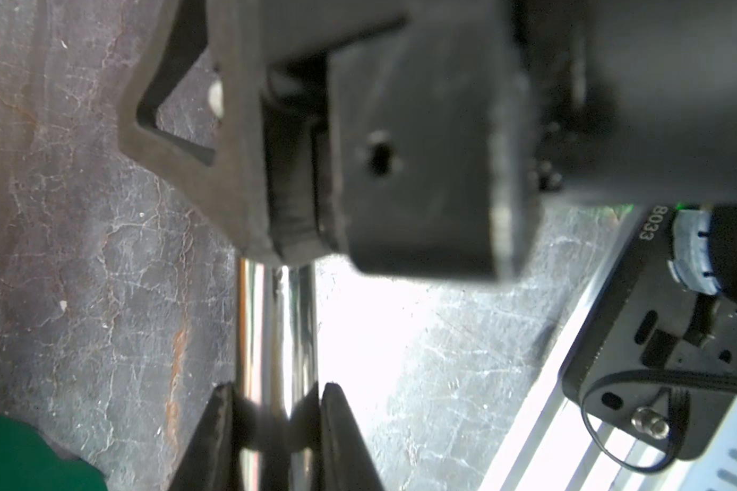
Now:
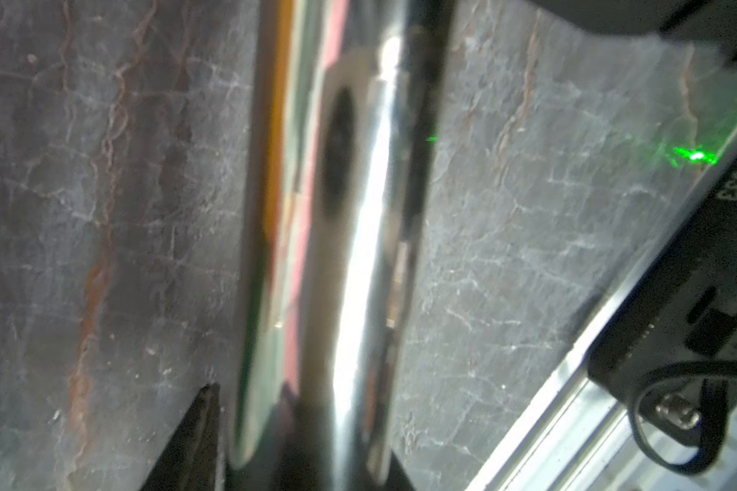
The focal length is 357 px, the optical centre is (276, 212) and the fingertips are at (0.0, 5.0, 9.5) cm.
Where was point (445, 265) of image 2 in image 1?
[413, 311]
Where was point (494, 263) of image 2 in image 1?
[452, 307]
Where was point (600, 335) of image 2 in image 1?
[567, 359]
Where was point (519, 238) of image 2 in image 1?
[469, 286]
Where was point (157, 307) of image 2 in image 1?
[217, 353]
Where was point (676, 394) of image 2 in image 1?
[648, 407]
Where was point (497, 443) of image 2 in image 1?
[492, 457]
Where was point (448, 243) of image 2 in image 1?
[412, 295]
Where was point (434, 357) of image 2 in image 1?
[419, 383]
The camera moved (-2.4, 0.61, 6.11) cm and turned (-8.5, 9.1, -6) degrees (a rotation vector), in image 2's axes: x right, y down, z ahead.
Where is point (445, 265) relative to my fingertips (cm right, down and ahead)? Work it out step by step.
In image 1: (413, 311)
Lens distortion: small
Without the rotation = (413, 311) rotated by (8.5, -9.1, 6) degrees = (341, 263)
Parallax in x = 341 - 445 = -104 px
Pixels from centre = 341 - 276 = 65 px
Depth = (focal length * move right - pixels from centre * move ahead) / parallax = (357 * (-2.4) - 65 * 6.11) / (-104) = (-856.8 - 397.15) / (-104) = -1253.95 / (-104) = 12.1 cm
Right of the camera = (x - centre x) * depth / focal length = (445 - 276) * 12.1 / 357 = 5.7 cm
Down from the camera = (y - centre y) * depth / focal length = (265 - 212) * 12.1 / 357 = 1.8 cm
From the fingertips = (right, down, depth) - fingertips = (5.7, 1.8, 12.1) - (0.0, 5.0, 9.5) = (5.7, -3.2, 2.6) cm
Would closing now pinch that exact spot? no
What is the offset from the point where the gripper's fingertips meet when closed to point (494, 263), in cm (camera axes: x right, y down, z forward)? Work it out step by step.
In image 1: (452, 307)
Lens distortion: small
Without the rotation = (452, 307) rotated by (8.5, -9.1, 6) degrees = (375, 262)
Parallax in x = 375 - 494 = -119 px
Pixels from centre = 375 - 276 = 99 px
Depth = (focal length * move right - pixels from centre * move ahead) / parallax = (357 * (-2.4) - 99 * 6.11) / (-119) = (-856.8 - 604.89) / (-119) = -1461.69 / (-119) = 12.3 cm
Right of the camera = (x - centre x) * depth / focal length = (494 - 276) * 12.3 / 357 = 7.5 cm
Down from the camera = (y - centre y) * depth / focal length = (263 - 212) * 12.3 / 357 = 1.8 cm
From the fingertips = (right, down, depth) - fingertips = (7.5, 1.8, 12.3) - (0.0, 5.0, 9.5) = (7.5, -3.2, 2.8) cm
Would closing now pinch that exact spot? no
